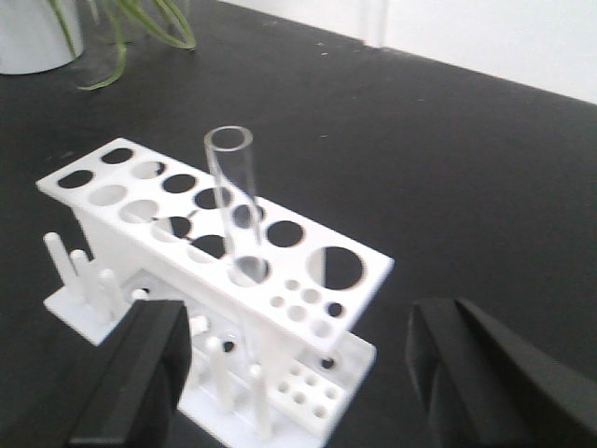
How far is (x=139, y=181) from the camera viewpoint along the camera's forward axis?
306 mm

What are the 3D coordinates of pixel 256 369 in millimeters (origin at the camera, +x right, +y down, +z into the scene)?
(-20, 80, 228)

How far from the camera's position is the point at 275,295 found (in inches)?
9.10

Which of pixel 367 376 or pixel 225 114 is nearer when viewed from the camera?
pixel 367 376

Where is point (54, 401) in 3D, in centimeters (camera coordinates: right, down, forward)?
(-4.1, 3.2, 7.7)

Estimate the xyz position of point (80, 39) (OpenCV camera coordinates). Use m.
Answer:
(-0.329, -0.257, 0.700)

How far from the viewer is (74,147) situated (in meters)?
0.510

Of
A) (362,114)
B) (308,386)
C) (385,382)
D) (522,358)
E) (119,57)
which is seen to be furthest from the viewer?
(119,57)

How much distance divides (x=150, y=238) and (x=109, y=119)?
0.351 meters

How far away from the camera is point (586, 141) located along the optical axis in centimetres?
51.8

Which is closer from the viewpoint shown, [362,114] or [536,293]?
[536,293]

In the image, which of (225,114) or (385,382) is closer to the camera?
(385,382)

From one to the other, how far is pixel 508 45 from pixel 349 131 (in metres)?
0.264

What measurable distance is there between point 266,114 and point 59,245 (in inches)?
12.78

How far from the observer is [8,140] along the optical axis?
51.2cm

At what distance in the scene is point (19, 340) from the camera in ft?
1.020

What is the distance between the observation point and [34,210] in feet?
1.379

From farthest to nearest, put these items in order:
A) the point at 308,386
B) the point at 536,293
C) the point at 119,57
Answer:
the point at 119,57 > the point at 536,293 > the point at 308,386

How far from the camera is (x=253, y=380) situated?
0.227 m

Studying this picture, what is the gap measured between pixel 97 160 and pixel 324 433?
0.765ft

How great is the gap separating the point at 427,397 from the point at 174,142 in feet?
1.531

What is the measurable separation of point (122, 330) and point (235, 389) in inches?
7.68

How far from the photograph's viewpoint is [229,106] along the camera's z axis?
585 mm
